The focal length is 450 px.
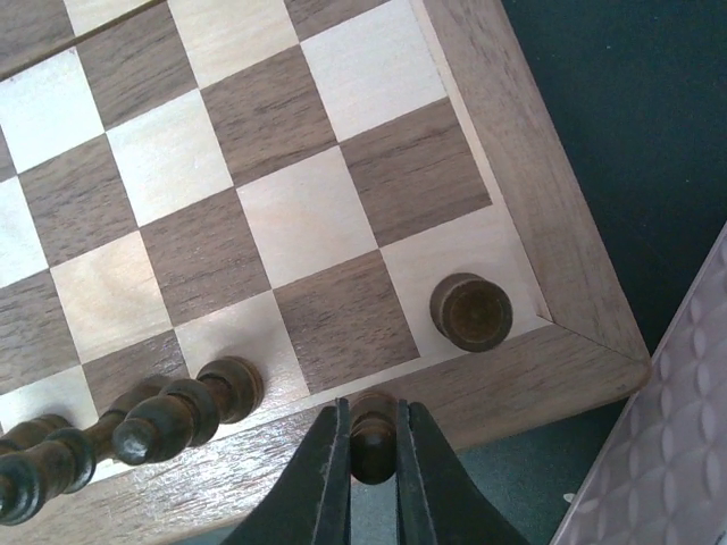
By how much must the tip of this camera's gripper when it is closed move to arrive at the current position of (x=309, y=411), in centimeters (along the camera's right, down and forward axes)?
(-1.6, 0.3, 2.1)

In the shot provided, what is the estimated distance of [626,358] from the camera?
106 millimetres

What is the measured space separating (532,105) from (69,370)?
5.72 inches

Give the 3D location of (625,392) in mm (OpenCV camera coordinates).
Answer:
(64, 29, 106)

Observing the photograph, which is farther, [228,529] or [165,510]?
[228,529]

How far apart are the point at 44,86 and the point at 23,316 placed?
6.8 cm

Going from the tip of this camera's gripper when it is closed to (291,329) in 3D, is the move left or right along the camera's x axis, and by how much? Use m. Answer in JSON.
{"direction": "left", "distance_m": 0.021}

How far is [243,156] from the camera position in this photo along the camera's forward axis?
12.0 centimetres

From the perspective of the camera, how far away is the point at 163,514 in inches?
4.81

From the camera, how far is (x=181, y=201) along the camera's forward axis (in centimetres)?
12.3

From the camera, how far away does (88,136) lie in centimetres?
12.7

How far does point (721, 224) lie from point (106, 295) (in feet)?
0.581

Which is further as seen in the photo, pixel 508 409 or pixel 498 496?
pixel 498 496

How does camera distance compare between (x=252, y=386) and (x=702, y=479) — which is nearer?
(x=702, y=479)

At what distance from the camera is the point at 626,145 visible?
130 millimetres

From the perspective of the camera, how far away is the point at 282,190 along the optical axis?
119 mm

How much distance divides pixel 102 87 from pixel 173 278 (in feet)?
0.195

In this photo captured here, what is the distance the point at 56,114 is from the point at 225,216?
6.1 cm

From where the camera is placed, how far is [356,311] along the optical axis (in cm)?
11.5

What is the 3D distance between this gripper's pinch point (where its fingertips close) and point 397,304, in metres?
0.032

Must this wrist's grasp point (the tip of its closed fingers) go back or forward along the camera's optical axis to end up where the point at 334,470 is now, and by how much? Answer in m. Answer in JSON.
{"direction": "back", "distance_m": 0.031}

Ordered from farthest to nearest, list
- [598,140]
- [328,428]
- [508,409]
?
[598,140]
[508,409]
[328,428]

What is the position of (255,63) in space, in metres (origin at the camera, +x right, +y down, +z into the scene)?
(-0.028, -0.057, 0.120)

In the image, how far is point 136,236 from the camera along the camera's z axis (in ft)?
0.408

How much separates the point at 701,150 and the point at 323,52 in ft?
0.366

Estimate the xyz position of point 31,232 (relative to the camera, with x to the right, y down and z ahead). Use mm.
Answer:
(-96, -12, 129)

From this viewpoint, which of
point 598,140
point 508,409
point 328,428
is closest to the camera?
point 328,428
